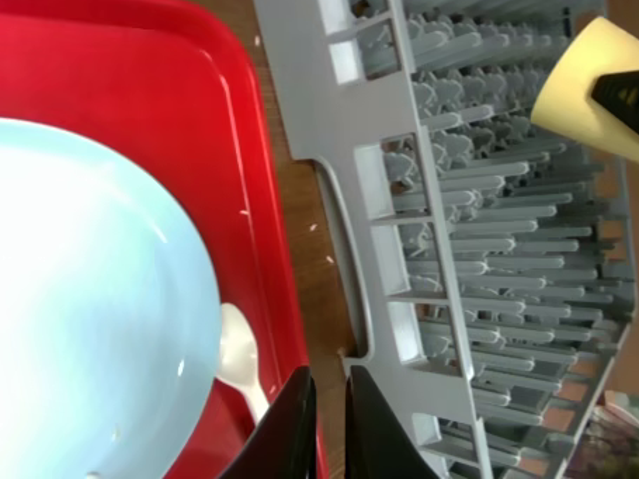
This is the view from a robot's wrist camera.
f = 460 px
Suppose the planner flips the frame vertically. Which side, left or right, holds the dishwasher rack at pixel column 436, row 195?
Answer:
Right
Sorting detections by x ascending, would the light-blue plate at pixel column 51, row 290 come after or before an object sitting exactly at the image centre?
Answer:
Before
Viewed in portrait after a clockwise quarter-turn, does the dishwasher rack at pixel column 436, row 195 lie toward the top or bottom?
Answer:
Bottom
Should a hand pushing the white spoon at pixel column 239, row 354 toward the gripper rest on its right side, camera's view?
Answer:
No
